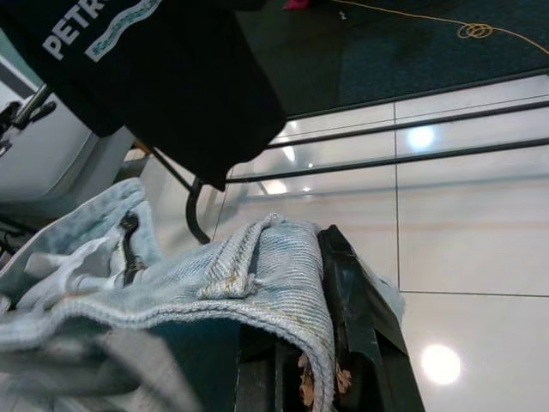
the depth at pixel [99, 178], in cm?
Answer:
It's about 111 cm away.
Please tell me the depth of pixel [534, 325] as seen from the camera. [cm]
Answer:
Around 64 cm.
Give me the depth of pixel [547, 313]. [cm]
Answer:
Estimated at 64 cm.
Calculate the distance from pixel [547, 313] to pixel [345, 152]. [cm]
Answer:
~60 cm
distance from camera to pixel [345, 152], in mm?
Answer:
I'd estimate 1025 mm.
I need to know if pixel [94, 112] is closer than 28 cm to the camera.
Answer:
Nope
